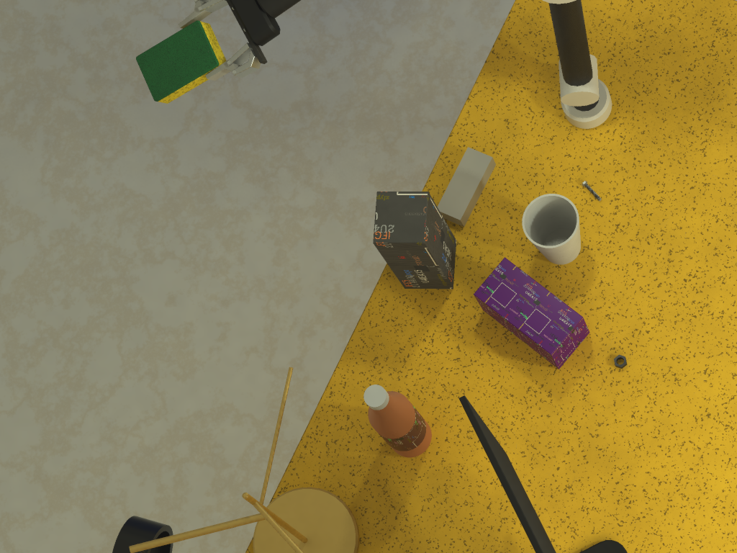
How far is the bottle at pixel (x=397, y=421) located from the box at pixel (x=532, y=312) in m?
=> 0.25 metres
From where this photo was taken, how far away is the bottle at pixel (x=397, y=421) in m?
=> 2.88 metres
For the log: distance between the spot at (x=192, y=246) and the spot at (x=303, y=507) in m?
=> 1.05 metres
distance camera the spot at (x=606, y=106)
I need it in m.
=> 3.09 metres
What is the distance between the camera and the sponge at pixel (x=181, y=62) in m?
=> 2.90 metres
